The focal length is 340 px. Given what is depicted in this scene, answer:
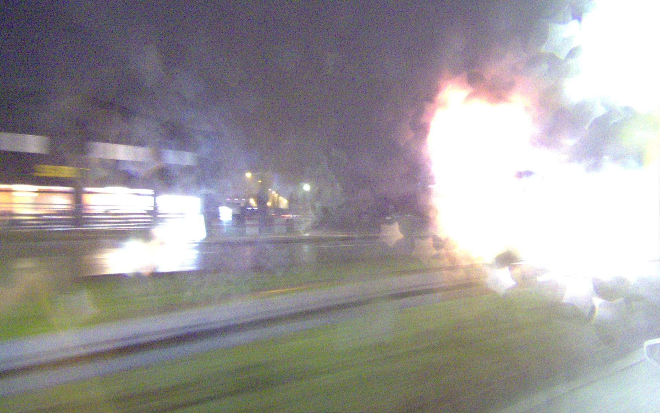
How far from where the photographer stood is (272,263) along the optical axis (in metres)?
7.57

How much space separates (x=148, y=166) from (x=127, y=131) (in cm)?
254

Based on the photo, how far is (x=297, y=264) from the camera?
764cm

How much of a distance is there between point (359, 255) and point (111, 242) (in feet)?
29.6

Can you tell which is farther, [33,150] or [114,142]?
[114,142]

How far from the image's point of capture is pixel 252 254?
9612mm

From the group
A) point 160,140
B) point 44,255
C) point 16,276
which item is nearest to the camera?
point 16,276

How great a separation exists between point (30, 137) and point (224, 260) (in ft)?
64.6

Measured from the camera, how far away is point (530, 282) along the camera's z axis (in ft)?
13.3

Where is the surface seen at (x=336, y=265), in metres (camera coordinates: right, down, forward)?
(0.09, 1.24, 7.77)

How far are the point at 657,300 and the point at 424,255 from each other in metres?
4.62

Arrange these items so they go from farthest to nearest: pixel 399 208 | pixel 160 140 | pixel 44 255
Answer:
pixel 399 208
pixel 160 140
pixel 44 255

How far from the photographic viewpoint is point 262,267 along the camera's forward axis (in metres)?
7.22

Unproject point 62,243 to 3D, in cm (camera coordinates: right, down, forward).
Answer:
(-890, 108, 1117)

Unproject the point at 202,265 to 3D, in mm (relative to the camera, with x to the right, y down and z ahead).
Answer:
(-3060, 1280, 7950)

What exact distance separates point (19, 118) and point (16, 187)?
153 inches

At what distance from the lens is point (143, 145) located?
78.7 ft

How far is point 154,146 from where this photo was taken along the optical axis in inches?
957

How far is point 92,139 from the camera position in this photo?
869 inches

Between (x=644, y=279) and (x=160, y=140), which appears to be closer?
(x=644, y=279)

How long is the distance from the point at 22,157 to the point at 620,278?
27.5 m

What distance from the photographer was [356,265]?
785cm

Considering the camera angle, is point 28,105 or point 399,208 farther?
point 399,208
